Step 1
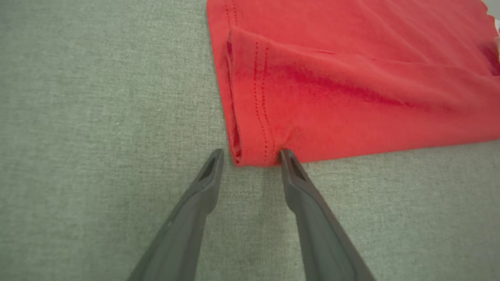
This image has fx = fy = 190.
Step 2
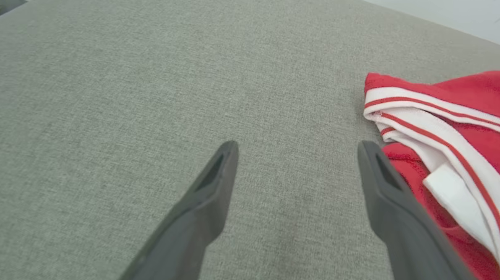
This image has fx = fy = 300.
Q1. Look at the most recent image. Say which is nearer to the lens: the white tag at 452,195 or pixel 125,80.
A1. The white tag at 452,195

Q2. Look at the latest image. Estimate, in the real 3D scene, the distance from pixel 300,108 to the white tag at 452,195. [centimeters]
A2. Roughly 11.0 centimeters

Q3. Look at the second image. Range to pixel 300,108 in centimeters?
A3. Roughly 21.2 centimeters

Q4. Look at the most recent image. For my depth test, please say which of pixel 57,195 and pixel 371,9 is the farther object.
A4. Pixel 371,9

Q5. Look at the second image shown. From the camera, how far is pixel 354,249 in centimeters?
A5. Roughly 16.0 centimeters

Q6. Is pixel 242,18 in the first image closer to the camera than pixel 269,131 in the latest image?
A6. Yep

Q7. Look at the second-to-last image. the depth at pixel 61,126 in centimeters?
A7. Roughly 8.7 centimeters

